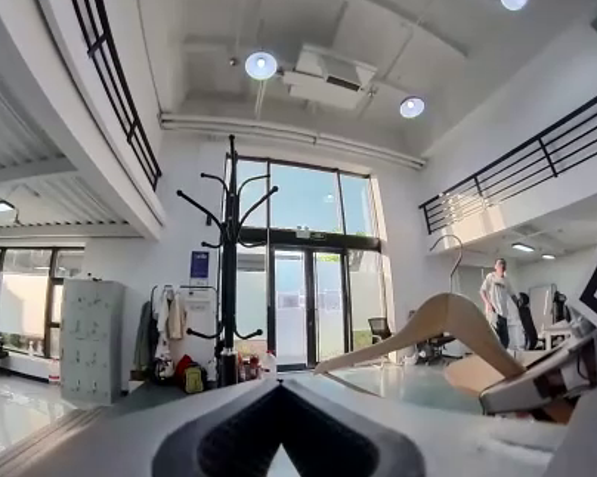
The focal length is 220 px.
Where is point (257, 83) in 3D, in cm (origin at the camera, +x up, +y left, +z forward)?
(322.3, 76.5, 414.8)

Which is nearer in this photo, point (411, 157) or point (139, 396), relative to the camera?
point (139, 396)

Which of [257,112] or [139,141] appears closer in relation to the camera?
[139,141]

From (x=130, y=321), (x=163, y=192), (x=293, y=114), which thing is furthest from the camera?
(x=293, y=114)

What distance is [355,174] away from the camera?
17.382ft

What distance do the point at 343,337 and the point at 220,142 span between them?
15.107ft

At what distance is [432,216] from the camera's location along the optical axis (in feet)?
16.14

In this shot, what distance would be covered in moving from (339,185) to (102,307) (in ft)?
16.44

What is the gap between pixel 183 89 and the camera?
152.86 inches

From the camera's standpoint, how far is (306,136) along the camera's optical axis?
14.692ft

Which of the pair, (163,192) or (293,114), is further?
(293,114)

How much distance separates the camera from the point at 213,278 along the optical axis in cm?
330.3

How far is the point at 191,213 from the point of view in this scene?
356.4 cm

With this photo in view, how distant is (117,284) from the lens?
101.03 inches

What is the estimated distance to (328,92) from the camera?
378.4 centimetres

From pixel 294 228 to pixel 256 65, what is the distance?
114.53 inches

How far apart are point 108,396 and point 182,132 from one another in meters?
4.74

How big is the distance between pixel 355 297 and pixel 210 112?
4.75m

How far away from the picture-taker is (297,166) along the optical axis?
193.45 inches

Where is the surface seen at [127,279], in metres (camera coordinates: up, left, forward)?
(-0.587, 2.642, 2.842)

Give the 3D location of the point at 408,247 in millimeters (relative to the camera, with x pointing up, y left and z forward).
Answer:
(-158, -2439, 4744)

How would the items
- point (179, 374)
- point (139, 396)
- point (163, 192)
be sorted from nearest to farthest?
point (139, 396) < point (179, 374) < point (163, 192)

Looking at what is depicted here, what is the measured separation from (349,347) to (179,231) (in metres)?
3.77
